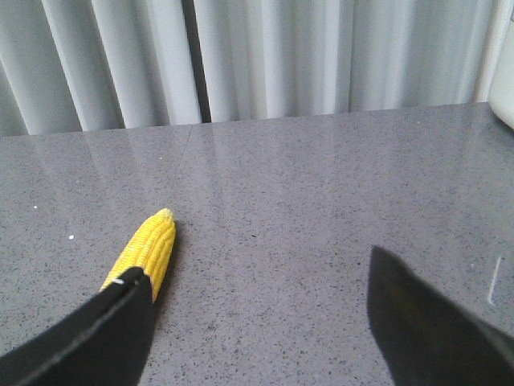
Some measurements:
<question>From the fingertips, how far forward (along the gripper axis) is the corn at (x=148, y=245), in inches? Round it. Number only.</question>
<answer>10</answer>
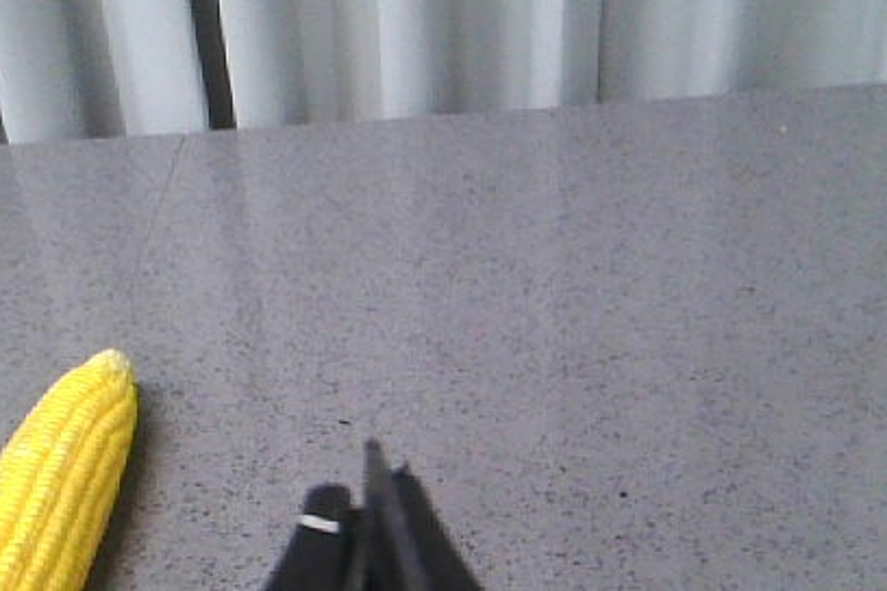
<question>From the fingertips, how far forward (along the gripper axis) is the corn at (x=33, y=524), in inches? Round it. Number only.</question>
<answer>9</answer>
